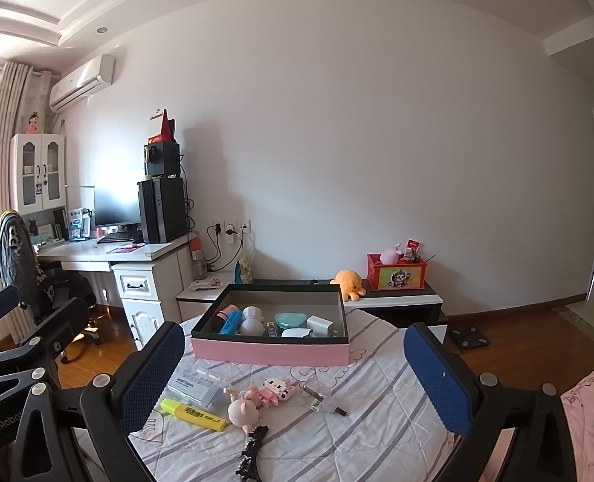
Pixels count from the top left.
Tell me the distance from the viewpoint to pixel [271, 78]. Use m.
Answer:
It's about 1.45 metres away.
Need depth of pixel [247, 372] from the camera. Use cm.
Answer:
40 centimetres, roughly.
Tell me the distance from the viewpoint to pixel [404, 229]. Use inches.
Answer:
Close to 62 inches.
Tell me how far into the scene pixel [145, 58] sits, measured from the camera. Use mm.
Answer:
Approximately 1445 millimetres.
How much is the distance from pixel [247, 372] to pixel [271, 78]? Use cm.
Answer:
I get 164 centimetres.
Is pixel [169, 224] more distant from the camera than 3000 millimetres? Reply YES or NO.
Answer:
NO
